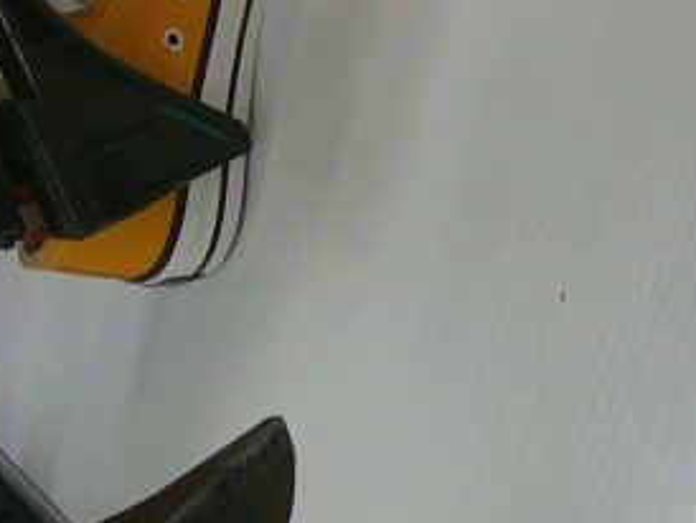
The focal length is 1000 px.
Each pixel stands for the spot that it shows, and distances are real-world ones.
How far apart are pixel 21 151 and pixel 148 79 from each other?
48 millimetres

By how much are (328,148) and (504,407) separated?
0.128 meters

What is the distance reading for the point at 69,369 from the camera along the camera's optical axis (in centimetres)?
52.0

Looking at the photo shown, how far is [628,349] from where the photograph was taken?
28.1cm

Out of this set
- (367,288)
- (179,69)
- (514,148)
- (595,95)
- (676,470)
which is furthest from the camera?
(179,69)

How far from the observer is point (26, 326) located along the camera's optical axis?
0.556 metres

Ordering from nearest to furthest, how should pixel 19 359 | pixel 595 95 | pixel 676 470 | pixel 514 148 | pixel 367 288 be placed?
1. pixel 676 470
2. pixel 595 95
3. pixel 514 148
4. pixel 367 288
5. pixel 19 359

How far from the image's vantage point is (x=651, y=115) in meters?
0.281

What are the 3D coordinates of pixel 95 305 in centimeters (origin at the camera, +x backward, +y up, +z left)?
(-50.5, -2.2, 11.9)

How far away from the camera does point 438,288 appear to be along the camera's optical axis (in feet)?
1.111

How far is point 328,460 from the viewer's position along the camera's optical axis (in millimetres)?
373

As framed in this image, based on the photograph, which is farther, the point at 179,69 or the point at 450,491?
the point at 179,69

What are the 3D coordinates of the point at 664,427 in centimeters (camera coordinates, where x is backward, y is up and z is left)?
(-27.0, -4.7, -8.9)

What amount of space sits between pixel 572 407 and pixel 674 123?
90mm

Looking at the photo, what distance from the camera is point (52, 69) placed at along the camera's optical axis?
350 mm

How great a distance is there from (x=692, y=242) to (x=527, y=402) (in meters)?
0.075

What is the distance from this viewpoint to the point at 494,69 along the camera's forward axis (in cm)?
32.7

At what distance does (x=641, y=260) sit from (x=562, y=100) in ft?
0.193

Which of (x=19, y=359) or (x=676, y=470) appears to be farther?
(x=19, y=359)

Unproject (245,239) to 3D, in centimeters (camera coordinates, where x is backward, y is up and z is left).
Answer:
(-42.2, 0.9, 4.0)

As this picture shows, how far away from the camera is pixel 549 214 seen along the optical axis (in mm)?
306

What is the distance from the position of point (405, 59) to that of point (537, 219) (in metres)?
0.086

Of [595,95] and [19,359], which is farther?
[19,359]
